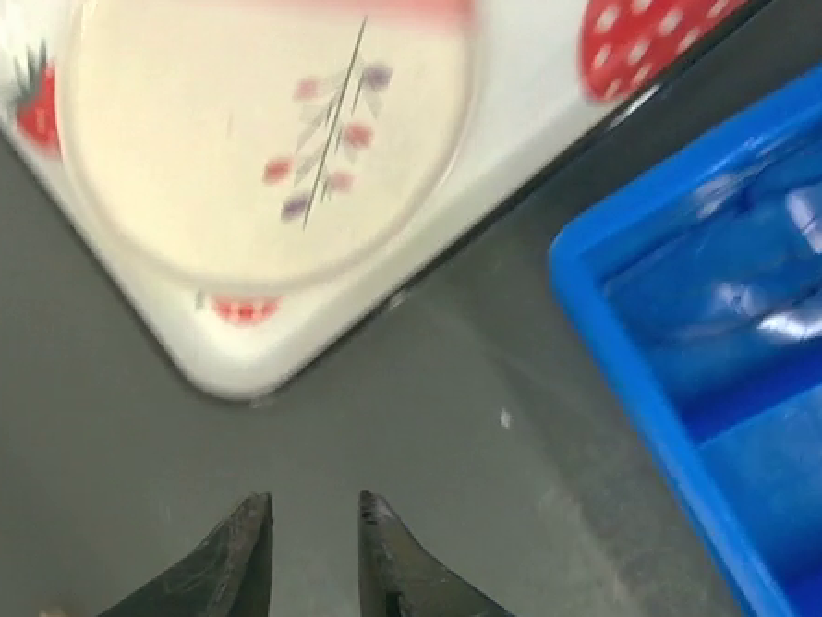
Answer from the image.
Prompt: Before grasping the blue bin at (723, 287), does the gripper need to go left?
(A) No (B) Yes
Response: A

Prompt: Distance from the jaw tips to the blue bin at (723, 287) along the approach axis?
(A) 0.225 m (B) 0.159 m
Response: B

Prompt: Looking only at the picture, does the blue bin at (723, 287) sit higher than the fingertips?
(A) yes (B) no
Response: A

